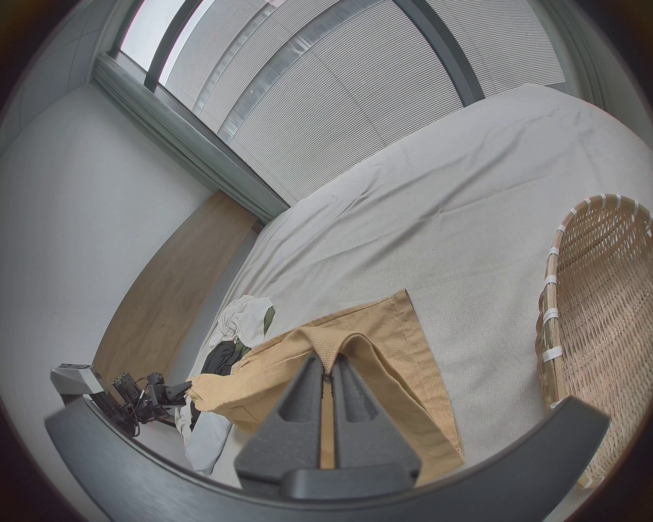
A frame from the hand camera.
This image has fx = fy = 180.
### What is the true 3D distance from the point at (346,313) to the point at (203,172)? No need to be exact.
Roughly 137 cm.

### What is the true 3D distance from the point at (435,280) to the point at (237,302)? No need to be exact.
Roughly 61 cm.

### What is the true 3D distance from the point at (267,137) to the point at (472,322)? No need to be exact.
Roughly 130 cm.

